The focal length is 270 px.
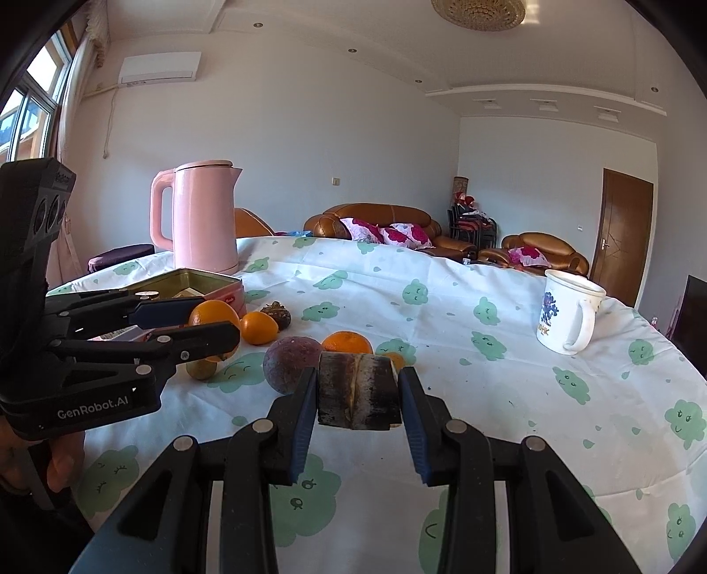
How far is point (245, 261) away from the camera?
21.63 inches

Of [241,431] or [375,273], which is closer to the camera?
[241,431]

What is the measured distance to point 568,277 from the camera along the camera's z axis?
302 mm

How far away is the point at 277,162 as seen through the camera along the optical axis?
240.8 cm

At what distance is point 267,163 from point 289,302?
8.338 feet

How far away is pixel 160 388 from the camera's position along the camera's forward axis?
0.087m

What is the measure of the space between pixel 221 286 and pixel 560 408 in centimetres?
43.1

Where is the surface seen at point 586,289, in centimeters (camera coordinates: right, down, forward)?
(29.0, -1.9, 25.1)

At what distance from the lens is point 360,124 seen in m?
2.801

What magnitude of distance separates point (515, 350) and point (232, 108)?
287.3 cm

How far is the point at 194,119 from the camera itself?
1721mm

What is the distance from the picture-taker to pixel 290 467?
0.213 ft

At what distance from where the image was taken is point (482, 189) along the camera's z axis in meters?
3.903

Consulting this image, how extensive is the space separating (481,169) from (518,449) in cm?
487.1

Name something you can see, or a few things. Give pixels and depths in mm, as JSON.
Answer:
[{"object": "dark cut stalk chunk", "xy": [359, 393], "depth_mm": 108}]

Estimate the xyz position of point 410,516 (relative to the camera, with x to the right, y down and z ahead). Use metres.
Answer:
(0.030, 0.116, 0.113)

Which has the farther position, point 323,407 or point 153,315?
point 153,315

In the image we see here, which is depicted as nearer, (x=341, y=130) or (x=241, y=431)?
(x=241, y=431)
